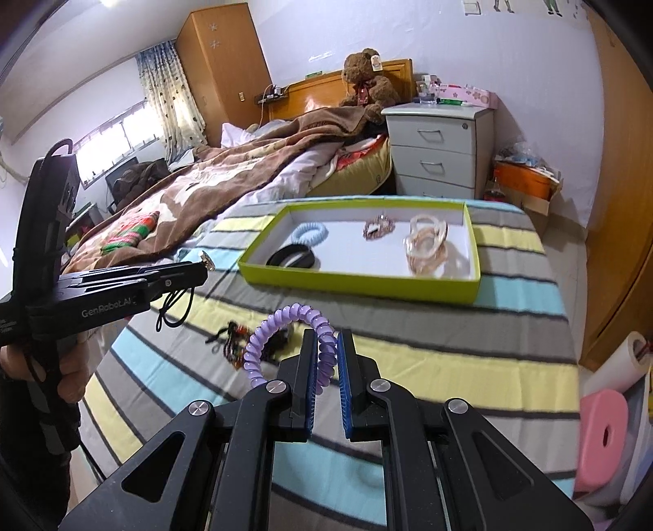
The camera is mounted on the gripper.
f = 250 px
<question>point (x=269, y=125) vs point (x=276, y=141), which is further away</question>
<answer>point (x=269, y=125)</answer>
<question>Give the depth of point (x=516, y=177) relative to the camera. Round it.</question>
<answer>0.8m</answer>
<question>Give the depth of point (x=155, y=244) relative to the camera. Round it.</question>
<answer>0.7m</answer>
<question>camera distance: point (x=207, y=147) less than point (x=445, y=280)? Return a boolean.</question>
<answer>false</answer>
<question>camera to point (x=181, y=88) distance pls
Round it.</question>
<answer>1.8m</answer>
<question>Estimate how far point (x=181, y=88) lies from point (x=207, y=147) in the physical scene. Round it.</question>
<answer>0.8m</answer>
